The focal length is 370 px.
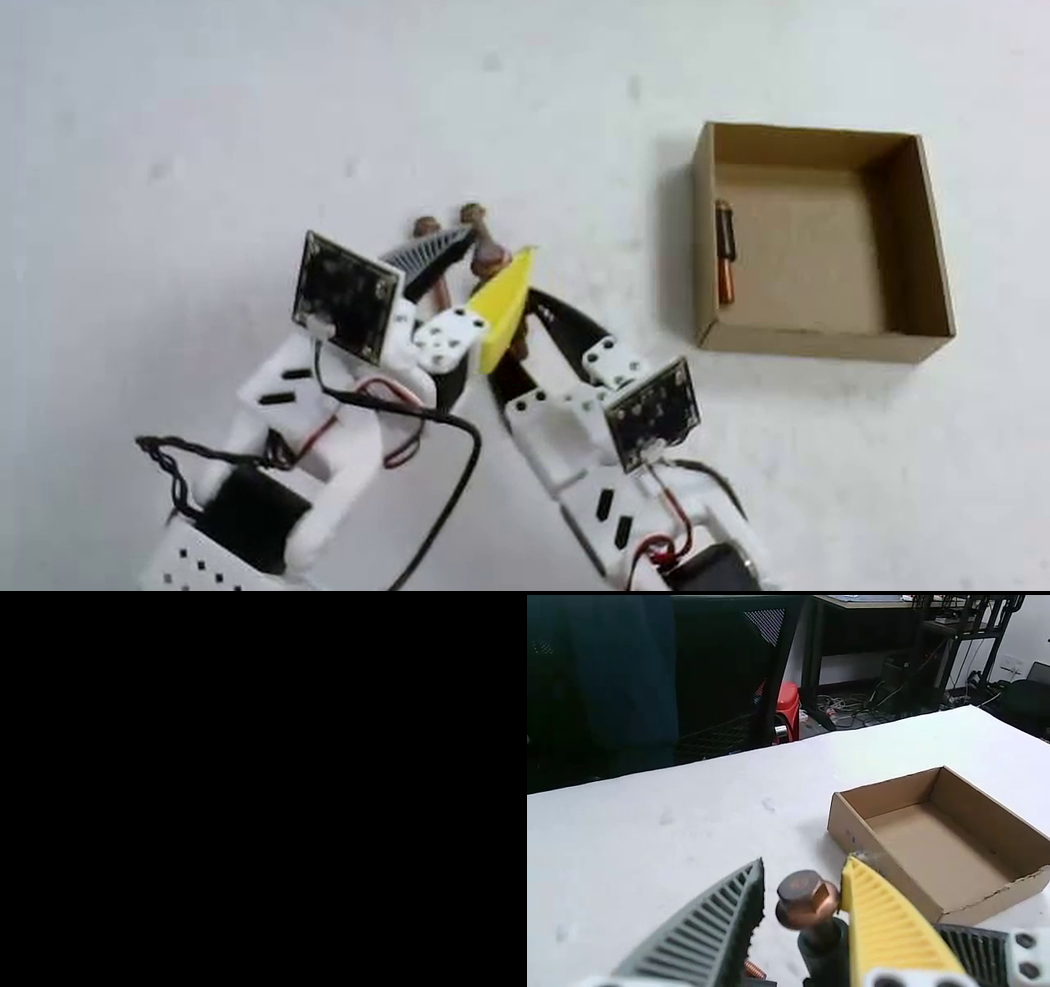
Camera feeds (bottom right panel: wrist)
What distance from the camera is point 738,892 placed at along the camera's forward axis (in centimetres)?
10.8

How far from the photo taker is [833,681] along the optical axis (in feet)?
8.327

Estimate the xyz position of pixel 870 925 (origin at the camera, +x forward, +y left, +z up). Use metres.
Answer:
(0.091, -0.020, -0.033)

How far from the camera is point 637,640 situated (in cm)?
50.0

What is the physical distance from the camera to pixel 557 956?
11.59 inches

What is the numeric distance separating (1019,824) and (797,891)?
35.4 cm

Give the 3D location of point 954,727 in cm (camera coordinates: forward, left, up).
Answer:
(67.7, -30.2, 12.1)

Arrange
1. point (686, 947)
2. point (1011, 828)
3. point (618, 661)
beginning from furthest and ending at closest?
point (618, 661) > point (1011, 828) > point (686, 947)

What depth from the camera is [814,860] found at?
0.380 m

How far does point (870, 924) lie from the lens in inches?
3.58

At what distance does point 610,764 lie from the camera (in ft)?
2.093

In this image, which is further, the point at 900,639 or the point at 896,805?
the point at 900,639

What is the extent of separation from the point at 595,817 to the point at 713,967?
39.4cm

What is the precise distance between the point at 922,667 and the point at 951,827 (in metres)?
2.005

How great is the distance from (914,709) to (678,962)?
2404mm

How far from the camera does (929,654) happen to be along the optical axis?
219.4 cm

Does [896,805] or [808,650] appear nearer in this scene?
[896,805]

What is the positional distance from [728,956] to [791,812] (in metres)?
0.353

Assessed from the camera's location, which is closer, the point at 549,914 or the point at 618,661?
the point at 549,914

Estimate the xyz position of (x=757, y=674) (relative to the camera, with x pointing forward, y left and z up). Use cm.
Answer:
(74.2, 6.3, 23.8)

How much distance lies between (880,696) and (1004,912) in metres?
2.293

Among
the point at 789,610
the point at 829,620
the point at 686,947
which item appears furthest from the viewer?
the point at 829,620

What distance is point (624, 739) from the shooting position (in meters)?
0.588
